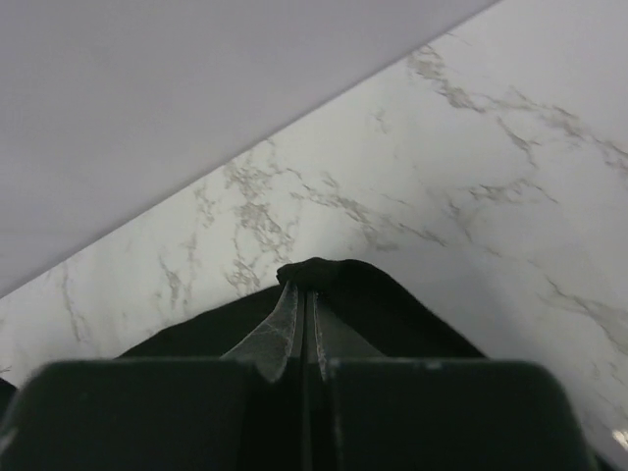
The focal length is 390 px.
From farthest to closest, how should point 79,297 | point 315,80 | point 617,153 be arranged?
point 79,297 > point 315,80 > point 617,153

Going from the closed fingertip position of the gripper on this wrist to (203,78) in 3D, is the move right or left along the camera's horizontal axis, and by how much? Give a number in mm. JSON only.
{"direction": "left", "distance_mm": 68}

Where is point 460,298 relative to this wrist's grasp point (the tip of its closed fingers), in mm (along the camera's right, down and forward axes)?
(84, 14, 62)

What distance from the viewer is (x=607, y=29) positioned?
20.0 cm

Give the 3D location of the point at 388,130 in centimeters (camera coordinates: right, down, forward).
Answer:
(5.1, -7.0, 25.5)

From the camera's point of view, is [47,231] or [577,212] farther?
[47,231]

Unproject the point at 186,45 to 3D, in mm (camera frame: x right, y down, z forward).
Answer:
(-73, -111, 221)

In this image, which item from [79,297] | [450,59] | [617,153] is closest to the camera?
[617,153]

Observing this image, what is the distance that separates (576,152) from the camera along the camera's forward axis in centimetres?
19.6

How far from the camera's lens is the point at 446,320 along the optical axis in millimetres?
212

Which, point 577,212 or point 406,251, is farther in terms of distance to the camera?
point 406,251

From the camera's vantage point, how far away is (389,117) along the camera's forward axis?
0.843 feet

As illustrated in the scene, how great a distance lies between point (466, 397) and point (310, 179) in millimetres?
254

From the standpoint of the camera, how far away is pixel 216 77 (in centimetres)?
24.7

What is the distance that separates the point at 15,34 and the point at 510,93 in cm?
26.9

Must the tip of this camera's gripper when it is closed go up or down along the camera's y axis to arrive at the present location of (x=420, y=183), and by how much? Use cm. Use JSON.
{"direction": "up", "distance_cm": 5.4}

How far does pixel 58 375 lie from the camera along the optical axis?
1.34 inches

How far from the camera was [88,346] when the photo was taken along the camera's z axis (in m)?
0.376

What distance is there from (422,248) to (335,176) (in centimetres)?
8.1

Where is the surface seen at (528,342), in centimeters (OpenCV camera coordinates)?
(10.8, 5.3, 19.0)

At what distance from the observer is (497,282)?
0.202 m

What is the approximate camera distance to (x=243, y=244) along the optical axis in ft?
0.983

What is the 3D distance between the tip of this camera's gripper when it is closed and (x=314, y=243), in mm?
118

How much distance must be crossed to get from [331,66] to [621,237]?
193 mm

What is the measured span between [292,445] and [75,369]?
42 millimetres

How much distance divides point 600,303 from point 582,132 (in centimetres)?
8.7

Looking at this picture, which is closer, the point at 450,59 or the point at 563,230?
the point at 563,230
